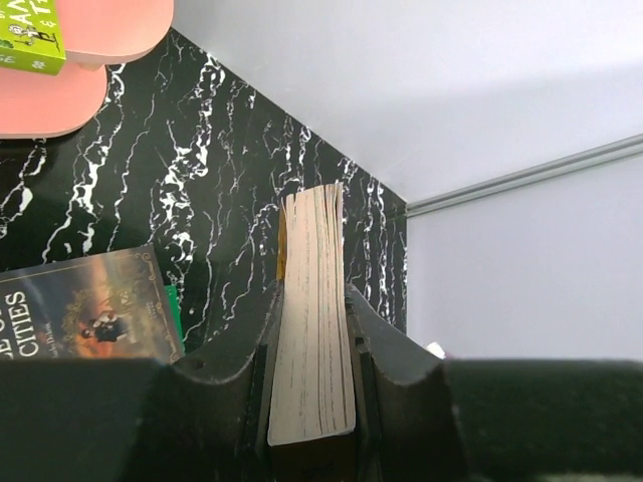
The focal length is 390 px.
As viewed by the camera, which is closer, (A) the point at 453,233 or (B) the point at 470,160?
(B) the point at 470,160

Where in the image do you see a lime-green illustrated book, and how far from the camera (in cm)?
(30,35), 22.8 cm

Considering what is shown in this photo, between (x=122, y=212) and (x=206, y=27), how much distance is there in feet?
1.06

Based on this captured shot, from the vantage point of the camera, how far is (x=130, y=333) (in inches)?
16.52

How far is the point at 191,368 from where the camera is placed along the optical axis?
74mm

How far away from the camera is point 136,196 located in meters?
0.50

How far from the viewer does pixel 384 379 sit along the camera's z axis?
0.216 feet

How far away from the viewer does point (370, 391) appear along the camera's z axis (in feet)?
0.26

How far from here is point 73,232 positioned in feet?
1.44

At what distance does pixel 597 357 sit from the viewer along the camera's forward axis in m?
0.68

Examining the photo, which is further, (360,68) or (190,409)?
(360,68)

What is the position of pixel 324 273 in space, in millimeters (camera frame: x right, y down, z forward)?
(0, 10, 135)

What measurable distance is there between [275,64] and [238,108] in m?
0.10

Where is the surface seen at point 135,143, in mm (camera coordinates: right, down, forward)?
(-248, -134, 514)

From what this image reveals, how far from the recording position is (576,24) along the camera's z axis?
0.54 meters

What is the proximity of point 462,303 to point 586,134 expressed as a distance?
414mm

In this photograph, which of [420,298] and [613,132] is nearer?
[613,132]

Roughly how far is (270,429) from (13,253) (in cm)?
42.9
